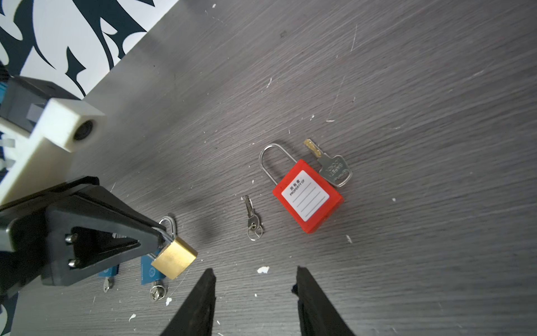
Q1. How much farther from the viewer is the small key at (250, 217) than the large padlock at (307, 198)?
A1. 4.2cm

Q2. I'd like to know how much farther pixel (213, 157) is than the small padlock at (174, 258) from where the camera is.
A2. 6.5cm

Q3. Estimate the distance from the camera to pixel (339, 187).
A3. 16.1cm

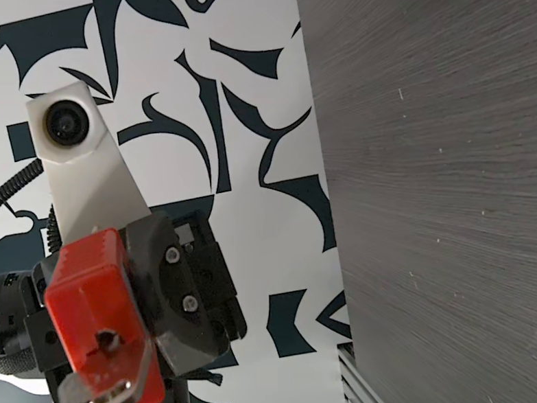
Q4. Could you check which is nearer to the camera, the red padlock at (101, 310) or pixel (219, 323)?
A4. the red padlock at (101, 310)

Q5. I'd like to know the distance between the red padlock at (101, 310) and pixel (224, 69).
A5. 65.7cm

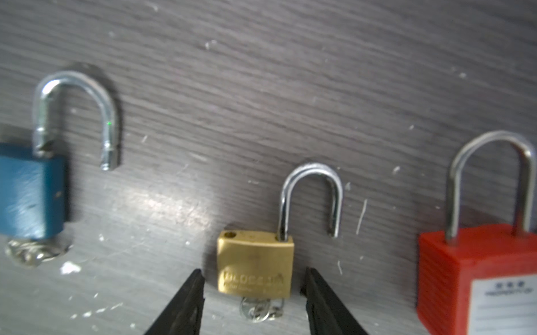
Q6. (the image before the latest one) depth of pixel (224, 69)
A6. 72.8cm

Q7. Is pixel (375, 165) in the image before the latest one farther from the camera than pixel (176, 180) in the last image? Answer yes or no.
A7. yes

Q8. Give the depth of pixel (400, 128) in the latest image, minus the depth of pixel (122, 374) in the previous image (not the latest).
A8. -2.4cm

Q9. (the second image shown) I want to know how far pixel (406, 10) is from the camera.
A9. 41.3cm

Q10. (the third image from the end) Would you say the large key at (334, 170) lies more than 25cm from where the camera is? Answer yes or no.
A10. no

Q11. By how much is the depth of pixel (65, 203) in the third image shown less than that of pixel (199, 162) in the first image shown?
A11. 16.7cm

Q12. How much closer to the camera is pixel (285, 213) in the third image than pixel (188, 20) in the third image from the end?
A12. 27.0cm

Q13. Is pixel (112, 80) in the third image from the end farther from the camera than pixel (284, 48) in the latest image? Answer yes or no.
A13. yes

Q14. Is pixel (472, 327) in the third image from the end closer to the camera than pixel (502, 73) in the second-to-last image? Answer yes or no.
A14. yes

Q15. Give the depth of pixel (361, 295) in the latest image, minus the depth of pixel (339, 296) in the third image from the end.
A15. -4.1cm

